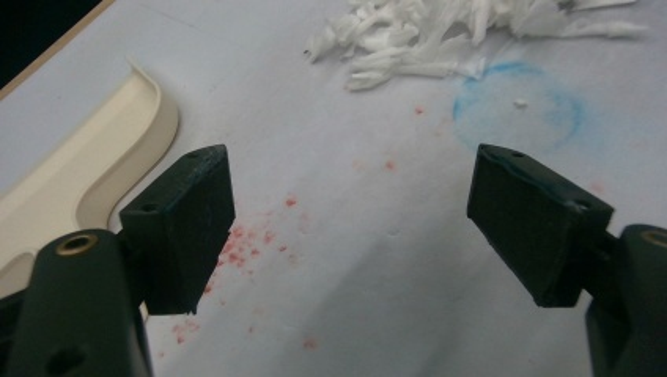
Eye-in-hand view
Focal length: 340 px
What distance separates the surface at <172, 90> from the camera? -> 22.8cm
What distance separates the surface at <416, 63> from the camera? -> 16.3cm
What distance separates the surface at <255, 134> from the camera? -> 18.0cm
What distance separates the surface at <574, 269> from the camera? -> 7.1cm
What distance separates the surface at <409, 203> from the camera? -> 13.3cm
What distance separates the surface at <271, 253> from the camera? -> 14.3cm
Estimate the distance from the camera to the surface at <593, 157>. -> 11.7cm
